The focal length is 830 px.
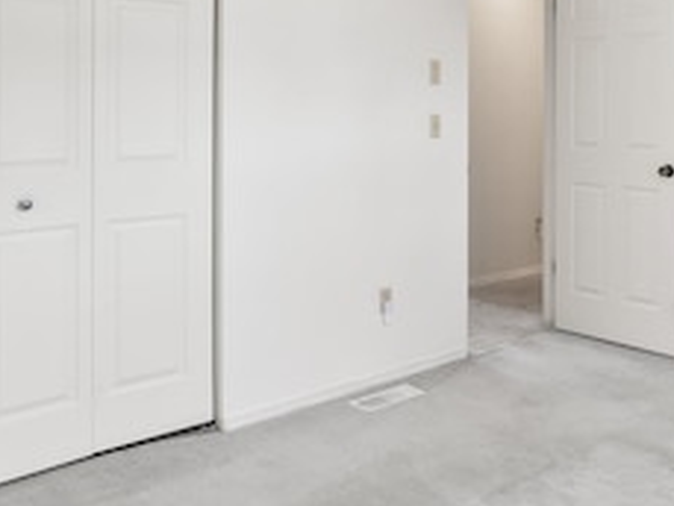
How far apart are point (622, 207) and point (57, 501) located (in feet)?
9.81

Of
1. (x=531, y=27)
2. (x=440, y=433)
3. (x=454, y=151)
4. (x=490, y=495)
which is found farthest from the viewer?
(x=531, y=27)

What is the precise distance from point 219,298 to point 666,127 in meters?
2.39

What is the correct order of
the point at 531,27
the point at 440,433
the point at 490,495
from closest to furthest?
the point at 490,495 → the point at 440,433 → the point at 531,27

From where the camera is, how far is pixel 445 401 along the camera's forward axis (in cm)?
368

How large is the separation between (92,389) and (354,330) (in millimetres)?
1169

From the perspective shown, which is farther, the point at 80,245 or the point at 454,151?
the point at 454,151

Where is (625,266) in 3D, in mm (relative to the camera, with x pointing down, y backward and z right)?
(63, -4358, 1562)

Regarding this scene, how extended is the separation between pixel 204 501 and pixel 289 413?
2.69 feet

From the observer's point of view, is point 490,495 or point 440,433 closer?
point 490,495

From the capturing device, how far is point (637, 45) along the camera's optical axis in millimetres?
4129

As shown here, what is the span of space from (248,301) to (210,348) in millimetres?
231

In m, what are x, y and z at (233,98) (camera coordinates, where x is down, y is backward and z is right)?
(-0.63, -3.30, -0.40)

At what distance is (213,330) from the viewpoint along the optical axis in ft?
11.3

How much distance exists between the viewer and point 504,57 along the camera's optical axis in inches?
235

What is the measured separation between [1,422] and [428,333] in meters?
1.94

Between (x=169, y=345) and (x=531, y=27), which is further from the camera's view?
(x=531, y=27)

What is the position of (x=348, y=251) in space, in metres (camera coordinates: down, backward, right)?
(-0.02, -3.78, 0.07)

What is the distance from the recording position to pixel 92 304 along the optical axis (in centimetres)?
312

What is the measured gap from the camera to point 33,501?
290 cm

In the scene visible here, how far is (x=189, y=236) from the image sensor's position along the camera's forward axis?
10.9 ft

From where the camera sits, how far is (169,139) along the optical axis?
126 inches

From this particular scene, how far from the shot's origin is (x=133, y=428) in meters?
3.29
